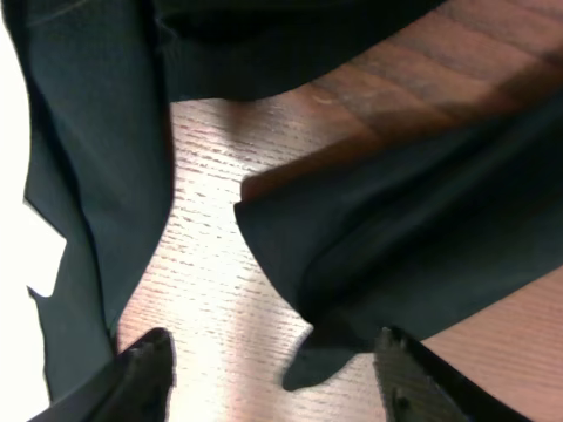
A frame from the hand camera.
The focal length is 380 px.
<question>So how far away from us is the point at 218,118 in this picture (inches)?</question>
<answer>5.5 in</answer>
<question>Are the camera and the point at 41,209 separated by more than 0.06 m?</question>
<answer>yes</answer>
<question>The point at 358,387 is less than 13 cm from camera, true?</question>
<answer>no</answer>
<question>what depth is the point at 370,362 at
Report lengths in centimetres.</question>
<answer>18.9 cm</answer>
